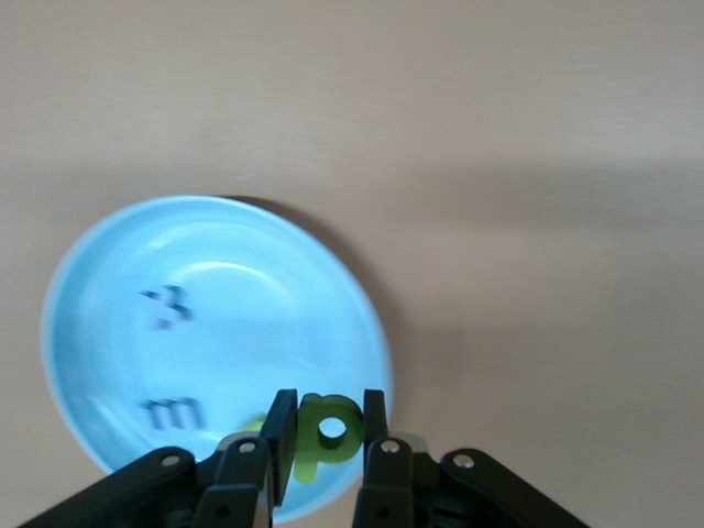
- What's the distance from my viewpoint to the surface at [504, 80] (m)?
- 0.209 metres.
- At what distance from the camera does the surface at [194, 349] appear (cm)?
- 25.9 centimetres.
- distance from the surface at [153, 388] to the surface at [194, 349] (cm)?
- 4.2 centimetres.
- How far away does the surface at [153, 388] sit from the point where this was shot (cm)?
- 26.9 centimetres.
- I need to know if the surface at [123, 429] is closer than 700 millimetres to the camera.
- Yes.
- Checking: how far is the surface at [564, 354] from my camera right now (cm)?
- 23.5 centimetres.
